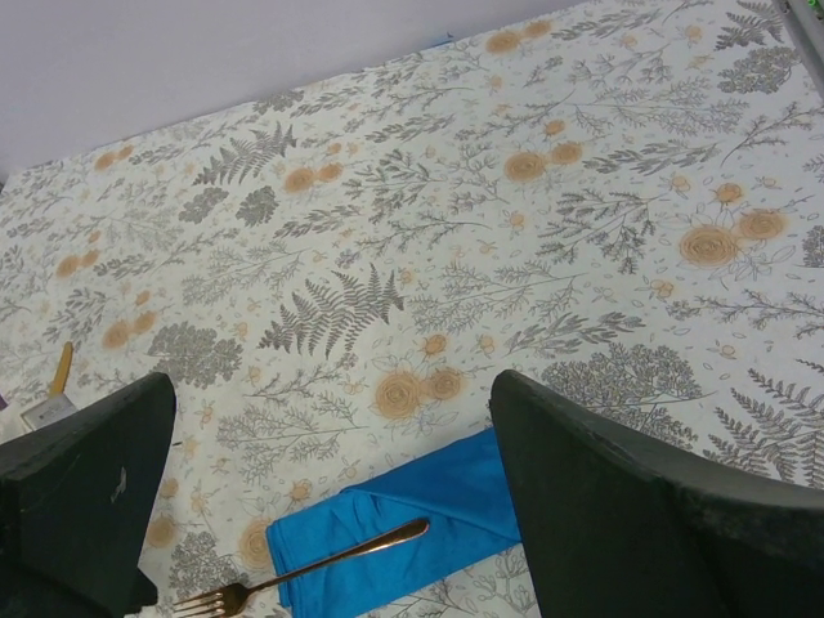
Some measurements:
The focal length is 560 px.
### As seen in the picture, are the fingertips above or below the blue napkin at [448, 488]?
above

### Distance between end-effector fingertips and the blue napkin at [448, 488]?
about 29.3 centimeters

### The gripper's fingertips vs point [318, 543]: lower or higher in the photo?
higher

